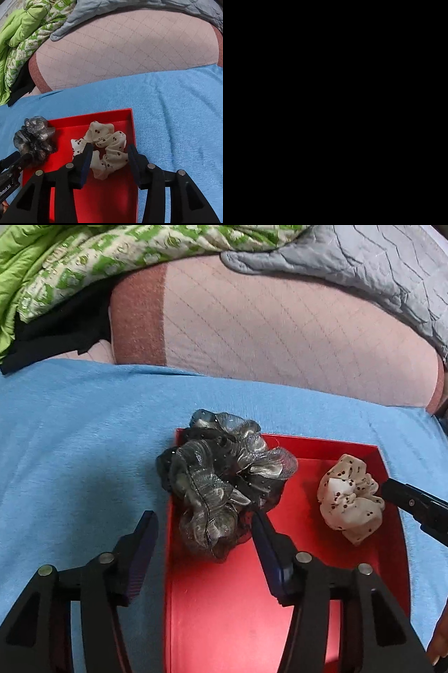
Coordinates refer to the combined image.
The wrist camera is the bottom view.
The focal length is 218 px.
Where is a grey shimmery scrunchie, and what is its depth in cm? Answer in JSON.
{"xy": [218, 485], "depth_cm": 13.1}
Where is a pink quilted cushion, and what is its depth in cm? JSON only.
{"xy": [278, 340], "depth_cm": 27.1}
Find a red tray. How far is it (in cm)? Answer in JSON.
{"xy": [225, 605], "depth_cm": 14.3}
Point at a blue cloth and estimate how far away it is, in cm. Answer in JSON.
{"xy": [31, 453], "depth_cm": 19.4}
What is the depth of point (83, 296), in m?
0.234
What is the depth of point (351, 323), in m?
0.240
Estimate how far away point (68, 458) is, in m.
0.198
